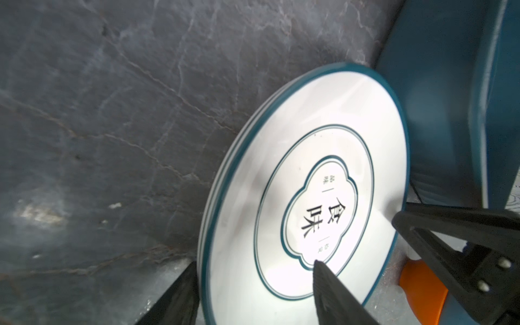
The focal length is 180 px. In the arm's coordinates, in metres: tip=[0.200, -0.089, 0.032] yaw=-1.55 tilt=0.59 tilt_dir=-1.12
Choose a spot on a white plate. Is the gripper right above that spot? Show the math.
White plate: pixel (307, 195)
Spot straight below the gripper: (247, 258)
Error right in the picture ≈ 0.050 m
Error up in the picture ≈ 0.022 m
Picture right, in the arm's axes = (cos(yaw), sin(yaw)) = (cos(-1.55), sin(-1.55)) = (0.021, -1.000)
Picture up, in the arm's axes = (-sin(yaw), cos(yaw)) = (1.000, 0.021)
Move = error right · picture right + error up · picture up = 0.050 · (0.021, -1.000) + 0.022 · (1.000, 0.021) = (0.023, -0.050) m
New position = tip + move = (0.200, -0.089) + (0.023, -0.050) = (0.223, -0.139) m
Distance to move = √(0.023² + (-0.050)²) = 0.055 m
Lined up (within 0.02 m)? 0.055 ≥ 0.02, so no
